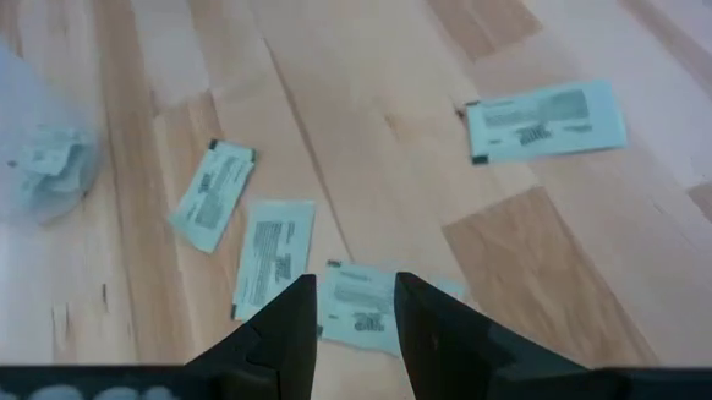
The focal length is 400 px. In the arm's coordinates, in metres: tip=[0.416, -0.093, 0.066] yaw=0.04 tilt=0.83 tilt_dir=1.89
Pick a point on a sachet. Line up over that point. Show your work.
Sachet: at (360, 303)
Where the gripper would land: (395, 333)
Error right in the image ≈ -0.014 m
Error up in the image ≈ 0.014 m
Image right, in the arm's axes = (cos(yaw), sin(yaw)) = (cos(0.04), sin(0.04)) = (0.999, 0.040)
Image up, in the arm's axes = (-sin(yaw), cos(yaw)) = (-0.040, 0.999)
Move = error right × image right + error up × image up = -0.014 × (0.999, 0.040) + 0.014 × (-0.040, 0.999) = (-0.015, 0.013) m
New position = tip + move = (0.416, -0.093) + (-0.015, 0.013) = (0.401, -0.080) m
Length of the move = √((-0.015)² + 0.013²) = 0.01985 m
Lined up before the move (within 0.02 m)? 0.01985 < 0.02, so yes
